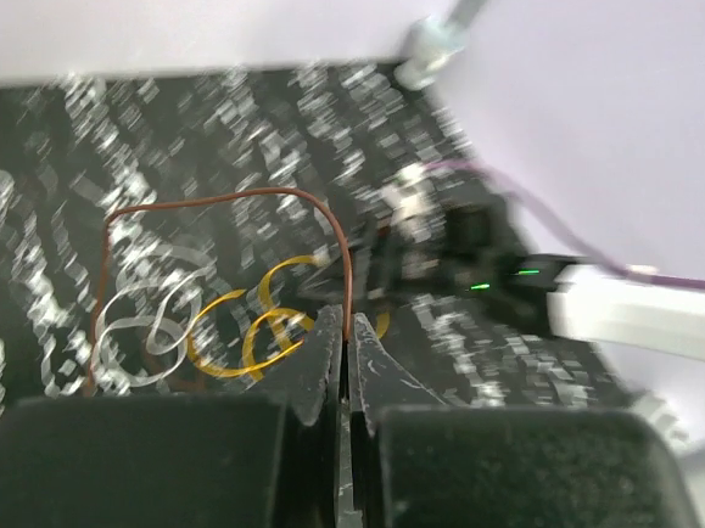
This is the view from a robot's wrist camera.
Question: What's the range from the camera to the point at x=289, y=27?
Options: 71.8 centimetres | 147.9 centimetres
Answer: 71.8 centimetres

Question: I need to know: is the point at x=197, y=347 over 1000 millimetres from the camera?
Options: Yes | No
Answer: No

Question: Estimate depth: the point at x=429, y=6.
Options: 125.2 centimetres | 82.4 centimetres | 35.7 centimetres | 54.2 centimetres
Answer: 82.4 centimetres

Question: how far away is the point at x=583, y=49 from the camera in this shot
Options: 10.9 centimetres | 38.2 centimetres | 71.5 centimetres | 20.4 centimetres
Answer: 71.5 centimetres

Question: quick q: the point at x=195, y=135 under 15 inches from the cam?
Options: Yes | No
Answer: No

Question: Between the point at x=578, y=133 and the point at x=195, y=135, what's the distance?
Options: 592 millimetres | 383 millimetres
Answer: 592 millimetres

